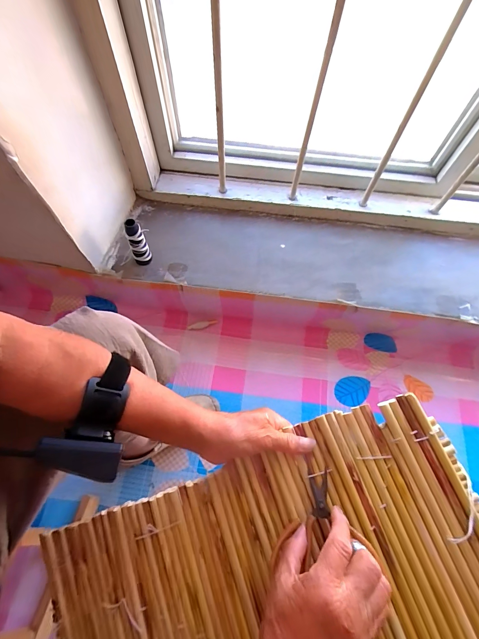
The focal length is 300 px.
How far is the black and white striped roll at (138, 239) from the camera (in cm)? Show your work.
Endpoints: (128, 218), (146, 265)
True size ≈ 10.6 cm
Size in the image = √((146 − 128)² + (265 − 218)²) = 50 px
Distance from the camera = focal length × true size / size in the image = 300 × 10.6 / 50 = 63.6 cm
